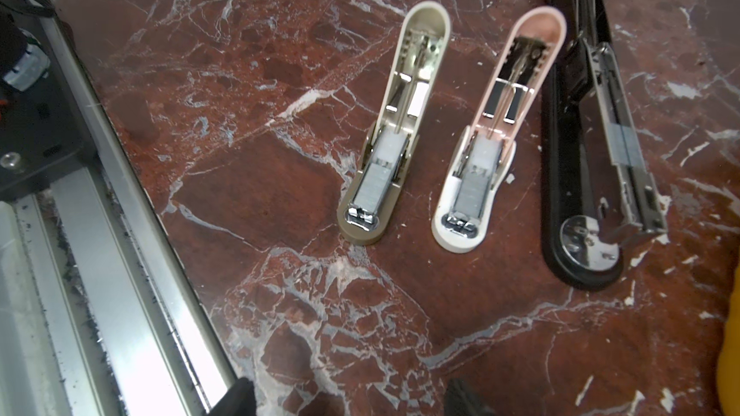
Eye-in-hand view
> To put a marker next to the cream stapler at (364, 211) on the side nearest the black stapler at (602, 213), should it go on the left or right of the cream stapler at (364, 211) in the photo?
Right
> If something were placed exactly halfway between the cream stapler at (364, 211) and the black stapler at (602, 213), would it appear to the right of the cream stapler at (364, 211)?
Yes
